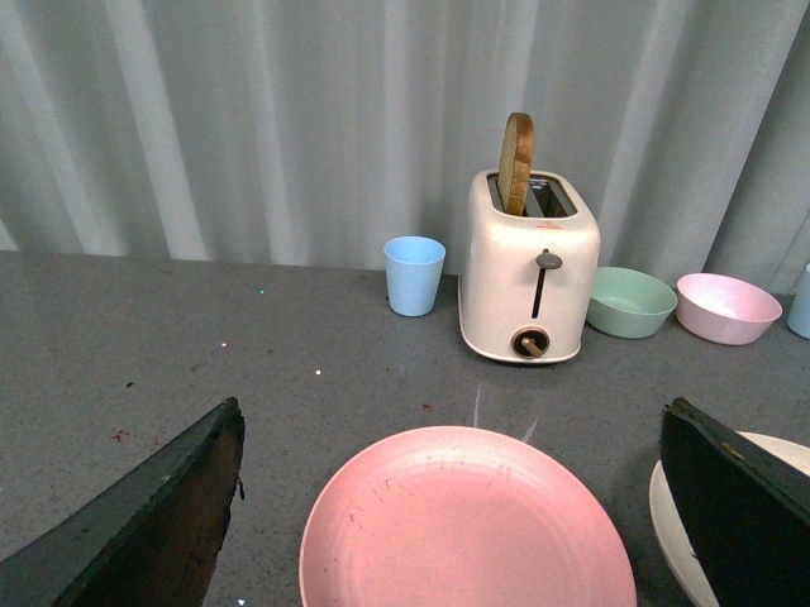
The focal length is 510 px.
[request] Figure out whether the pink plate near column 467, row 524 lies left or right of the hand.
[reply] My answer: right.
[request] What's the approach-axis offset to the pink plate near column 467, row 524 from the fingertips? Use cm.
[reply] Estimated 18.5 cm.
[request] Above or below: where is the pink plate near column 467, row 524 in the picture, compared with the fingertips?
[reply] In the picture, the pink plate near column 467, row 524 is below the fingertips.
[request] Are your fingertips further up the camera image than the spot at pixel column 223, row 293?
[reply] No.
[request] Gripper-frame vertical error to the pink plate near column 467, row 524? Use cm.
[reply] You'd move 27.8 cm down.
